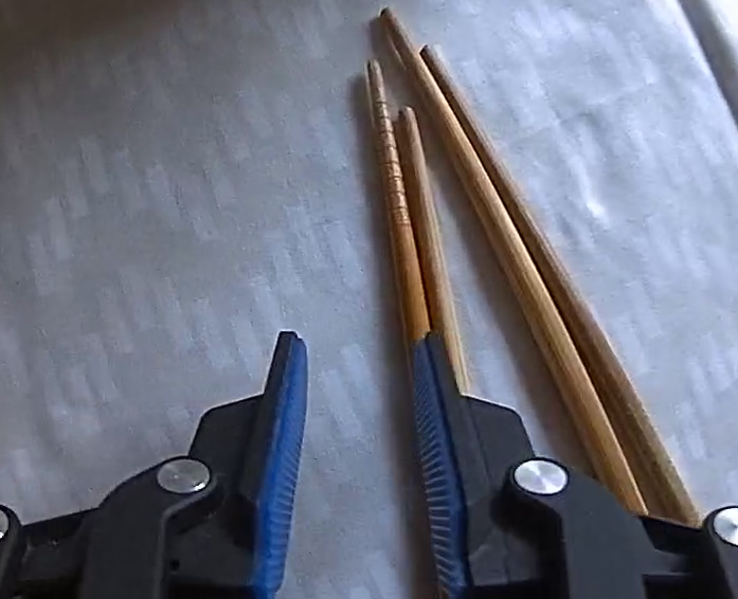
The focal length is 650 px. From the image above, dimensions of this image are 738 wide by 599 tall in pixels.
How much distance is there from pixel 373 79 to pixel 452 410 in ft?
0.295

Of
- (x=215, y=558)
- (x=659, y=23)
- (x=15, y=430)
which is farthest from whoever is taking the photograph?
(x=659, y=23)

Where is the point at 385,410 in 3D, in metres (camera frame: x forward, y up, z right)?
(0.146, -0.025, 0.004)

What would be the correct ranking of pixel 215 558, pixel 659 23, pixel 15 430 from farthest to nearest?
pixel 659 23
pixel 15 430
pixel 215 558

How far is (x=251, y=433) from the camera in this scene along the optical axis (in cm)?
9.5

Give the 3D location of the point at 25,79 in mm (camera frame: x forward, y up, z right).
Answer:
(148, 55, -91)

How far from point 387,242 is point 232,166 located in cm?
4.1

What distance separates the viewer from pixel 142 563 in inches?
2.64

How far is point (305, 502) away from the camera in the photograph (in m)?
0.142

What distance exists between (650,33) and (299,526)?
160mm

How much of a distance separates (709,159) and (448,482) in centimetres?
12.8

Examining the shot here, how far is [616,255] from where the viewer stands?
0.507 feet

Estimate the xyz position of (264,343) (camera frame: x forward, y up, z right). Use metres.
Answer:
(0.145, -0.010, -0.023)

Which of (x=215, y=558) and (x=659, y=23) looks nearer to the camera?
(x=215, y=558)

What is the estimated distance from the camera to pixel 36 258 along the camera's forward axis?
14.3cm

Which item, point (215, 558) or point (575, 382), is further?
point (575, 382)

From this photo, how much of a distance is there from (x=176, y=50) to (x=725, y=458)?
178 mm

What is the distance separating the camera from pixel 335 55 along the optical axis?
0.509ft

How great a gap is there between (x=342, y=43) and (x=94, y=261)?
82 millimetres

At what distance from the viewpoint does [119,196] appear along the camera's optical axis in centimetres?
14.6

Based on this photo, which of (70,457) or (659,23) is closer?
(70,457)

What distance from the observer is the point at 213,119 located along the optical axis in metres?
0.150

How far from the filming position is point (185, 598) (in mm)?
70
